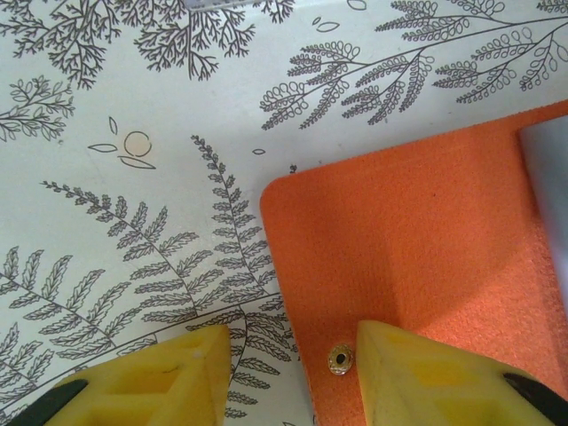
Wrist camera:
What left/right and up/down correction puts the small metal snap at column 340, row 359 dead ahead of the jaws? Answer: 0.5 inches to the right and 0.2 inches down, then it's aligned.
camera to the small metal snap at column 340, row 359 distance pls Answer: Maybe 3.7 inches.
